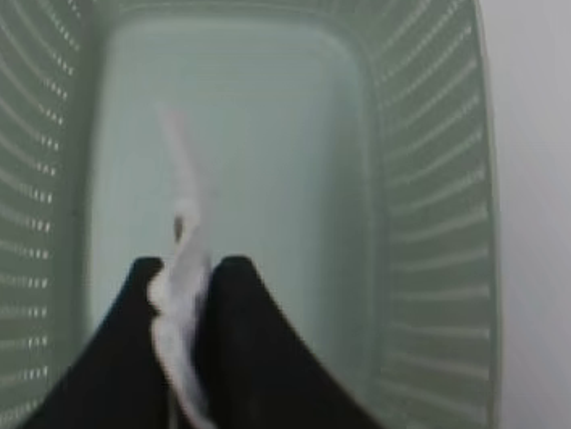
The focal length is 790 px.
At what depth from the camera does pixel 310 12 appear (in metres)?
0.322

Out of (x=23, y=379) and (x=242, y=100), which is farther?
(x=242, y=100)

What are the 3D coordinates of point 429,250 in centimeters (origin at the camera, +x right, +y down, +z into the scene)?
(5.0, 1.2, 28.4)

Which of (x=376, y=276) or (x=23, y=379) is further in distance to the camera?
(x=376, y=276)

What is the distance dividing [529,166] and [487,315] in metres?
0.092

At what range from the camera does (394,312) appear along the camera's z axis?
0.302 metres

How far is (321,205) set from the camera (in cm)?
31.4

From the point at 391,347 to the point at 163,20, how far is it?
157 millimetres

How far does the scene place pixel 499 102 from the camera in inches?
12.69

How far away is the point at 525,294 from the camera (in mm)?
312

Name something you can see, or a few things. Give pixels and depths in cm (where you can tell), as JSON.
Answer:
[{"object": "waste paper", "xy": [187, 268]}, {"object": "basket", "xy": [15, 202], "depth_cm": 27.1}]

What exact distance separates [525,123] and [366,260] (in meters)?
0.083

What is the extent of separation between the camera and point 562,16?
33.1 cm

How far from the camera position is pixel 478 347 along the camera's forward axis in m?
0.251

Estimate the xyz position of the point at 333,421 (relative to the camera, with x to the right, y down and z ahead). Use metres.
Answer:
(0.004, 0.020, 0.079)

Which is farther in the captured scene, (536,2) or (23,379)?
(536,2)

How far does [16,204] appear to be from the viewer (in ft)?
0.889
